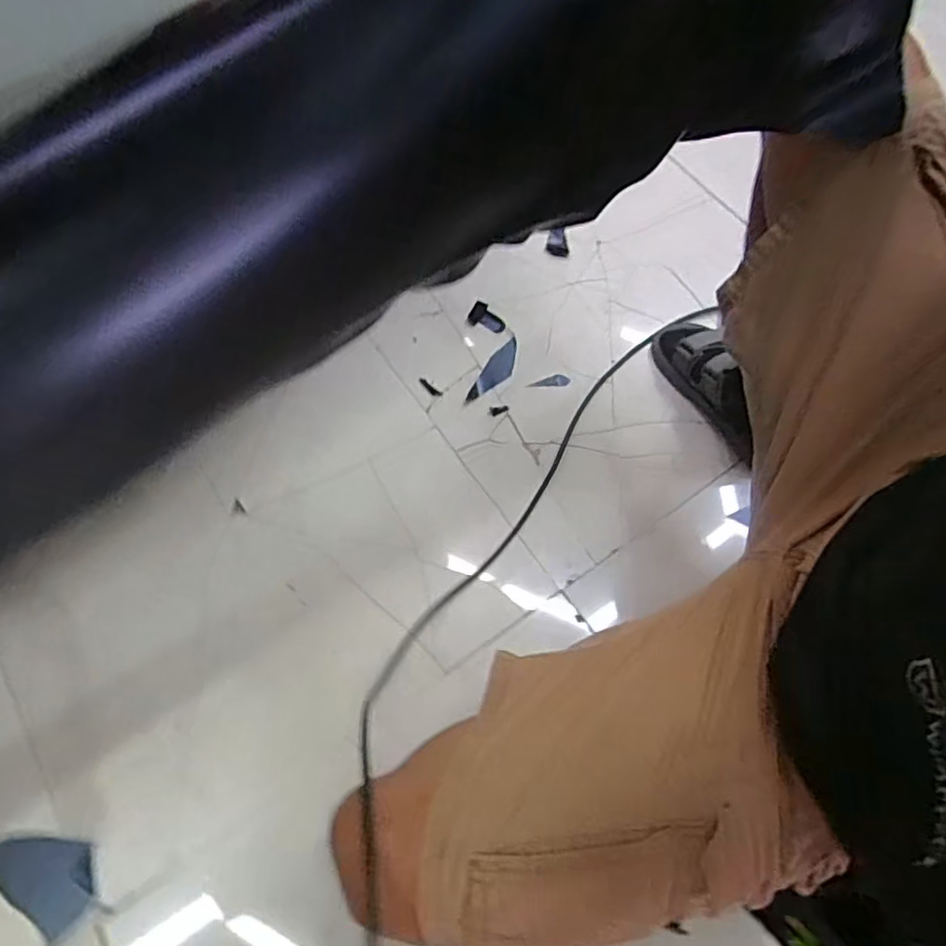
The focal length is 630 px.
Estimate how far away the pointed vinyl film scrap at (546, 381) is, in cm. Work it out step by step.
Opposite edges: (526, 385), (568, 384)
Physical span ≈ 5.9 cm
Apparent span = √((568 − 526)² + (385 − 384)²) = 42 px
Depth = focal length × physical span ÷ apparent span = 630 × 5.9 ÷ 42 = 88.5 cm
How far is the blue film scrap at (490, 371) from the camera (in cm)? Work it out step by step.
Opposite edges: (514, 336), (467, 404)
Physical span ≈ 11.7 cm
Apparent span = √((514 − 467)² + (404 − 336)²) = 83 px
Depth = focal length × physical span ÷ apparent span = 630 × 11.7 ÷ 83 = 88.8 cm
